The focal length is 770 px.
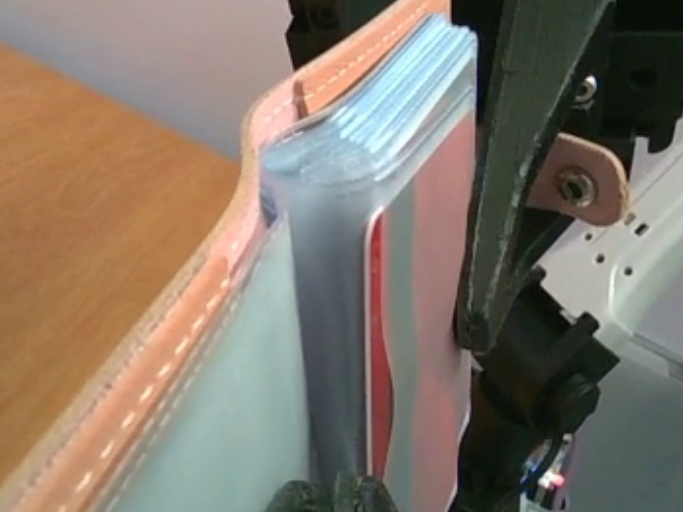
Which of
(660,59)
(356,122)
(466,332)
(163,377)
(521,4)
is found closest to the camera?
(163,377)

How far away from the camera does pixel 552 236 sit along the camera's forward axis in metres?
0.183

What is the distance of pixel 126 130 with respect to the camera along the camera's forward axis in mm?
764

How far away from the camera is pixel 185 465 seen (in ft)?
0.245

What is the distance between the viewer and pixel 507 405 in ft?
1.626

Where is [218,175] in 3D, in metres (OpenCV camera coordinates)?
(-0.123, -0.080, 0.765)

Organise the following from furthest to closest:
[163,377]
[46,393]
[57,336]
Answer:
[57,336]
[46,393]
[163,377]

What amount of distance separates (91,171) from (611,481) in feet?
1.675

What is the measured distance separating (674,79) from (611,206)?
0.139ft

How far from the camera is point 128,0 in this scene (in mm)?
787

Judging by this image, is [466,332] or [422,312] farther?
[466,332]

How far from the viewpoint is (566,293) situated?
18.85 inches

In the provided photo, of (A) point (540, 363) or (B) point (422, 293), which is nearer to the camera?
(B) point (422, 293)

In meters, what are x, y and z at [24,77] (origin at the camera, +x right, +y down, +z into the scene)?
(-0.322, -0.181, 0.768)

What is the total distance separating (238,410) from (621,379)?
726 millimetres

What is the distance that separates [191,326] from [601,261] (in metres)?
0.433

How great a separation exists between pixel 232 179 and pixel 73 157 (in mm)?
156

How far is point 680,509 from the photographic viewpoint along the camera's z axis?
2.029ft

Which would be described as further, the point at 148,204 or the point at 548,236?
the point at 148,204

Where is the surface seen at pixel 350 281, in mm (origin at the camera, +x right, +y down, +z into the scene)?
(1, 3, 94)

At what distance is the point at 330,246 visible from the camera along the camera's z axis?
0.092 m

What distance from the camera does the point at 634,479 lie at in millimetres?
627

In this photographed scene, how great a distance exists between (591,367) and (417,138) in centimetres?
40.3
